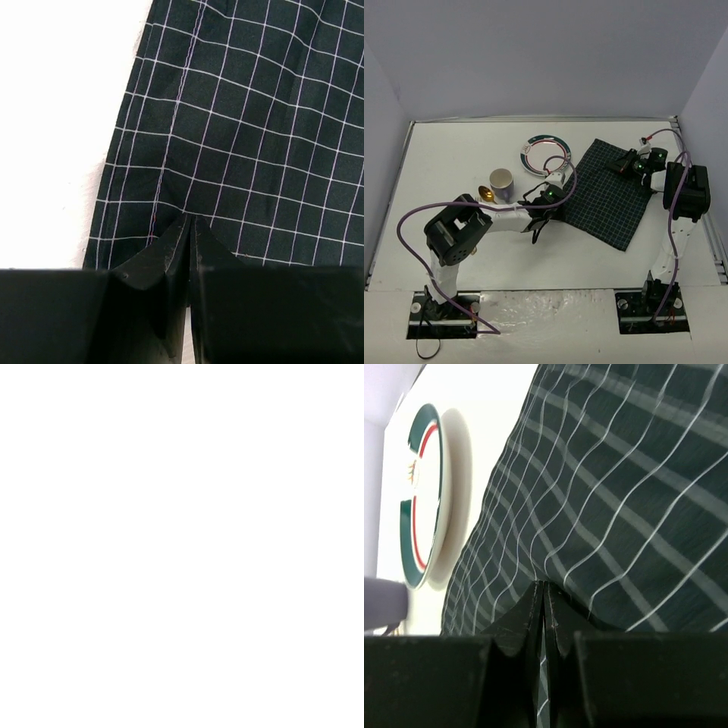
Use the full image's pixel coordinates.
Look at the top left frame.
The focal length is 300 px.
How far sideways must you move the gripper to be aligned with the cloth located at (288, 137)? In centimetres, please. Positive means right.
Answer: 5.0
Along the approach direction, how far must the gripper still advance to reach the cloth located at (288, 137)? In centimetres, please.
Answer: 3.7
